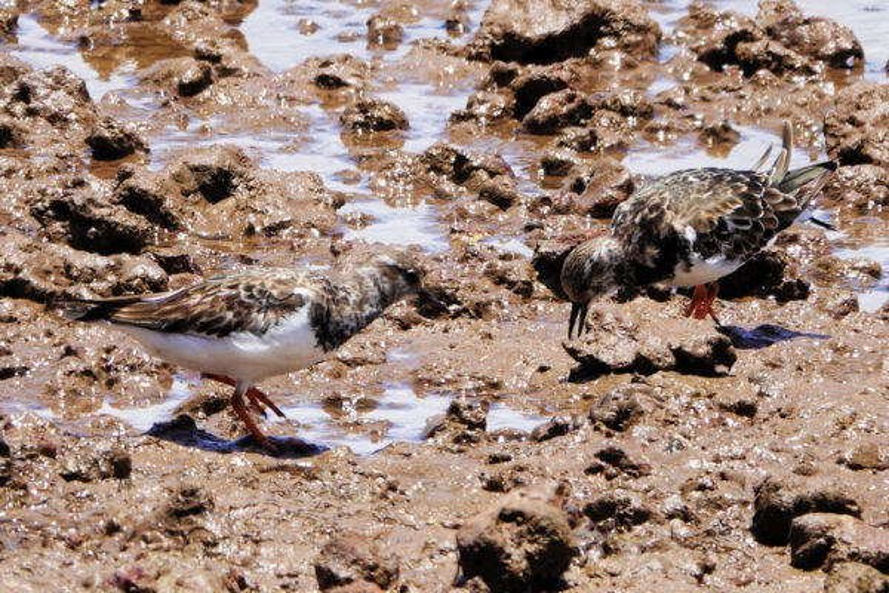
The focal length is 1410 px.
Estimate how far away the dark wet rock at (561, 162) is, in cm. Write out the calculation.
Edges: (539, 162), (579, 162)
Actual size ≈ 37.8 cm
Apparent size = 579 − 539 = 40 px
Depth = focal length × actual size ÷ apparent size = 1410 × 37.8 ÷ 40 = 1332.4 cm
